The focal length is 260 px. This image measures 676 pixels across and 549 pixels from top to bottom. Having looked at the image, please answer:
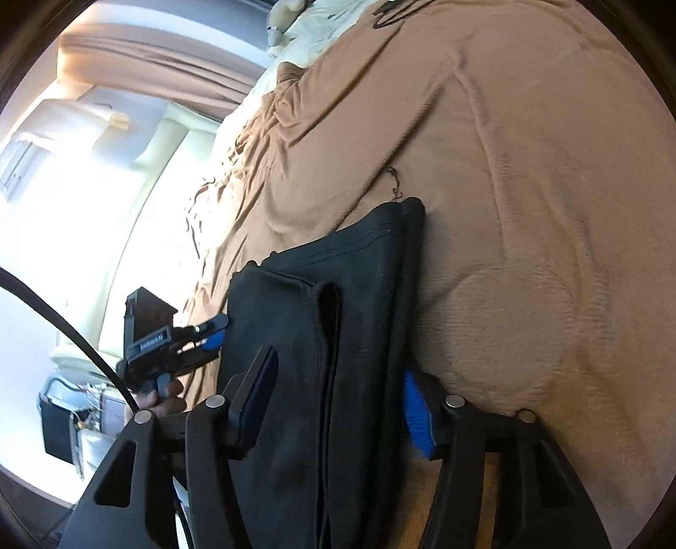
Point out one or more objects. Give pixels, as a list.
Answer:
- bright window (63, 190)
- black box (58, 426)

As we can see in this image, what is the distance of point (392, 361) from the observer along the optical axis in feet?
0.34

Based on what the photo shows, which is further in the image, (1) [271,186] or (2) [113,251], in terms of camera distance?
(2) [113,251]

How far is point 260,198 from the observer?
378mm

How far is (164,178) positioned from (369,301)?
178.6 cm

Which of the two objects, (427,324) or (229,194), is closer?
(427,324)

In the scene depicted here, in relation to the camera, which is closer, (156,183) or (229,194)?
(229,194)

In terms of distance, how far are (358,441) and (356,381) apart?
0.088ft

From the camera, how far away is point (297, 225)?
23.2cm

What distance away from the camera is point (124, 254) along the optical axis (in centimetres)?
112.2

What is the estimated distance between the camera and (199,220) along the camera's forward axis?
86.2cm

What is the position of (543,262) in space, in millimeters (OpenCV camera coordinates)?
(70, -8, 68)

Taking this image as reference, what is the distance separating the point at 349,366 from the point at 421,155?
122mm

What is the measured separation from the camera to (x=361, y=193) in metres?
0.17

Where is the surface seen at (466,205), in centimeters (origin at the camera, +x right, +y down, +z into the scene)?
(5.7, -3.5, 10.0)

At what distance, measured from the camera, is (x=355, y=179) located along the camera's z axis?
0.590 ft

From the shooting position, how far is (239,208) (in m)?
0.47

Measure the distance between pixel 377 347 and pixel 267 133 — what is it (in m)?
0.51
